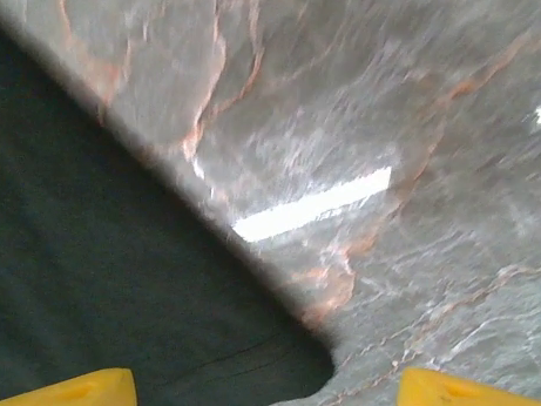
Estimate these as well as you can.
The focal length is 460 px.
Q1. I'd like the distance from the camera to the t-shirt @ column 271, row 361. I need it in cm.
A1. 15.3

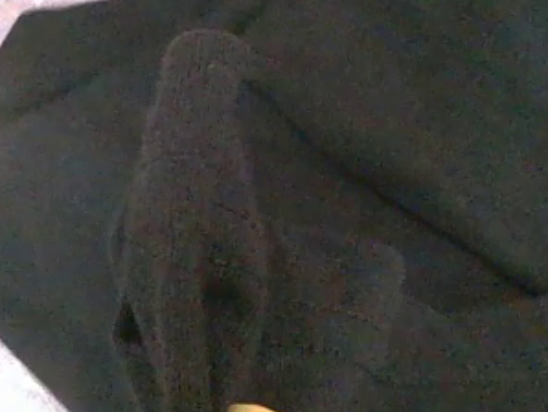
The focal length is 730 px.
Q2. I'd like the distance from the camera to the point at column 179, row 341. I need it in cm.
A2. 7.6

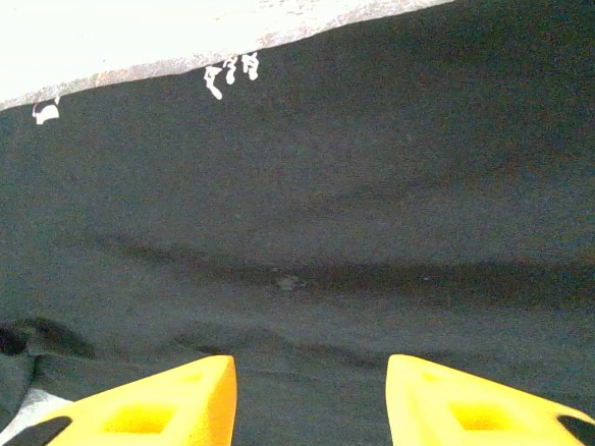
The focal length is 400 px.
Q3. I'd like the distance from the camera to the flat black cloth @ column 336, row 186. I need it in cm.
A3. 16.1

